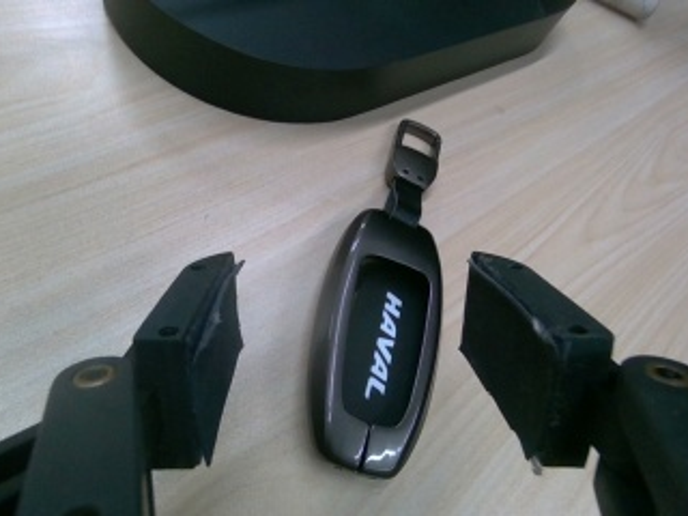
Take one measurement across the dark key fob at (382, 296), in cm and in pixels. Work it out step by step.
Actual size ≈ 4.0 cm
Edge pixels: (322, 288), (439, 305)
Apparent size = √((439 - 322)² + (305 - 288)²) = 118 px
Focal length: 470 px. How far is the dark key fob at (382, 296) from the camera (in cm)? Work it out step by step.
Depth = focal length × actual size / apparent size = 470 × 4.0 / 118 = 15.9 cm
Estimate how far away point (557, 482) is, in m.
0.16
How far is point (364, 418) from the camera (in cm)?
13.4
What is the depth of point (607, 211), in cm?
23.3
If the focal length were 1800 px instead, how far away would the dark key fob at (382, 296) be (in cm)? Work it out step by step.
Depth = focal length × actual size / apparent size = 1800 × 4.0 / 118 = 61.0 cm
